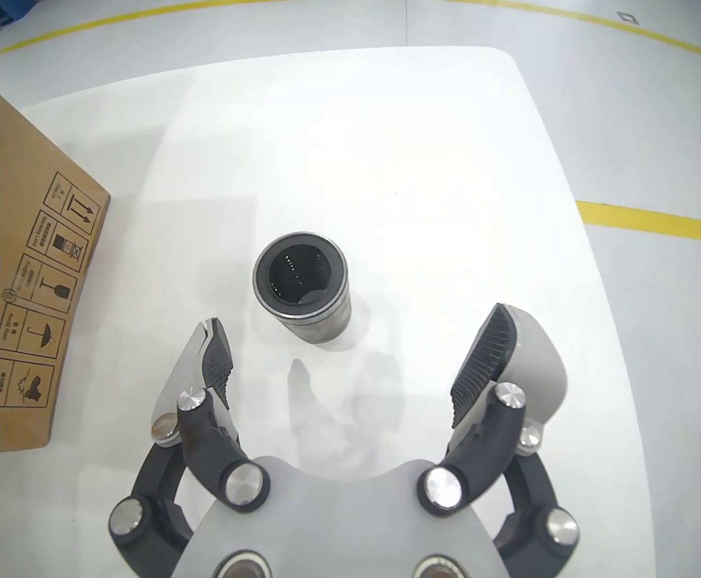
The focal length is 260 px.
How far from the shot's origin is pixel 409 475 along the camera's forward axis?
0.061m

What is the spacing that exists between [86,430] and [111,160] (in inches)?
10.49

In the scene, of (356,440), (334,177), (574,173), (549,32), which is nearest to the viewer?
(356,440)

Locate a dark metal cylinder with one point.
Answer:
(302,287)

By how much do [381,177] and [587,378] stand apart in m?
0.227

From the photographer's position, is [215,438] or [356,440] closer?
[215,438]

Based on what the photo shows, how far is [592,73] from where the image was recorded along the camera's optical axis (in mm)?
1242

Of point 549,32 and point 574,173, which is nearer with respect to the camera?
point 574,173

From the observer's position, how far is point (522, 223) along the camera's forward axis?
0.227 m

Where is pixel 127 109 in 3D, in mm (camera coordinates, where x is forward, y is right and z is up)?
(296, -267, 222)

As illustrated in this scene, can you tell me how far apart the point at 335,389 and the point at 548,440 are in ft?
0.479

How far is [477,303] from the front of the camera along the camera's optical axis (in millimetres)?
205

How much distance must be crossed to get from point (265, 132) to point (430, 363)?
27.4 cm

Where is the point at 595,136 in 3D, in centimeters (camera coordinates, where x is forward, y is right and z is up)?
(106.8, 108.4, 69.0)

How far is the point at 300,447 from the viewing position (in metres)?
0.176

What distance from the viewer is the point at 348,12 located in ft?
4.755

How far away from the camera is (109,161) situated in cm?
26.9

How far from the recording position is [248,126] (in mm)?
274
